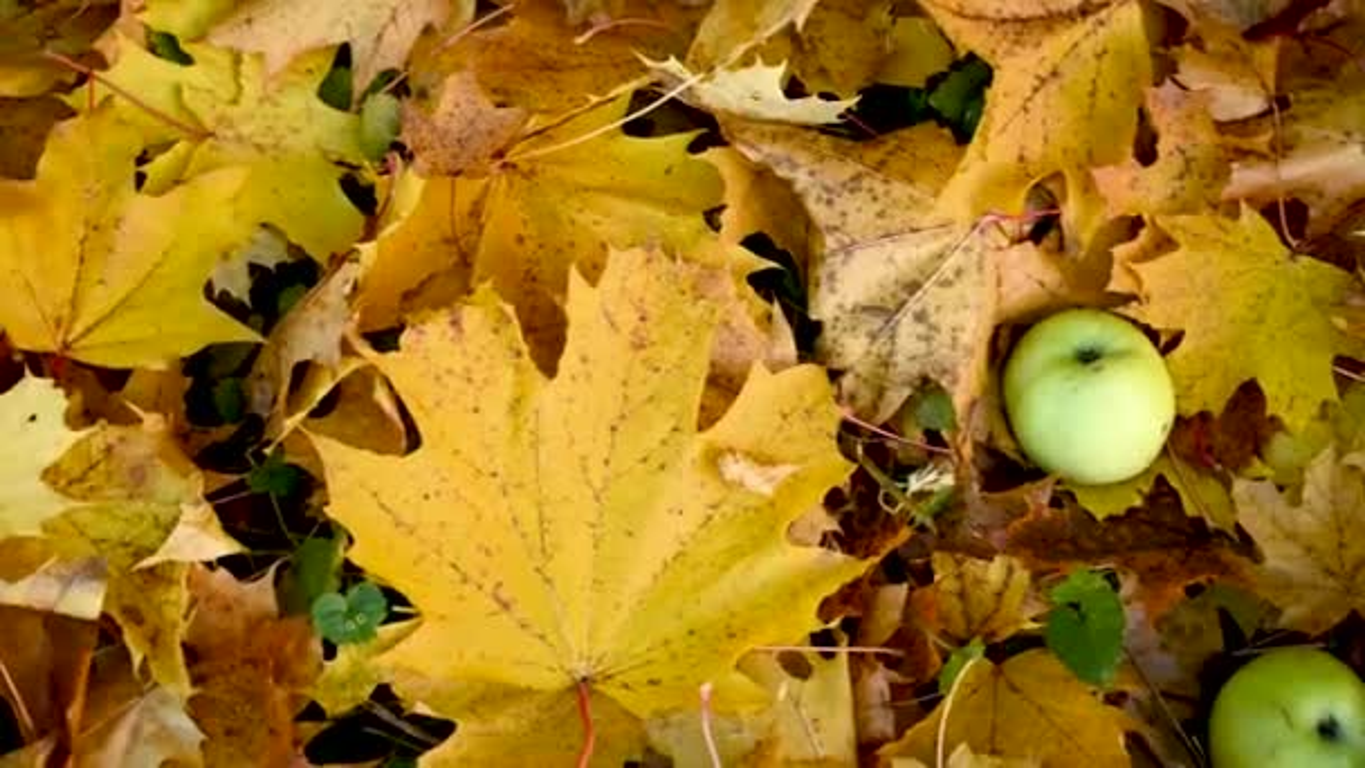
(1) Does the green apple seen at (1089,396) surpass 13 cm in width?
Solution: no
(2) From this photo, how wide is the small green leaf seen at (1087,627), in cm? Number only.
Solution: 2.8
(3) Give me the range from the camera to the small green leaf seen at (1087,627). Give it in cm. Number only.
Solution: 93.8
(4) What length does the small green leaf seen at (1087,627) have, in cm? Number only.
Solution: 4.1
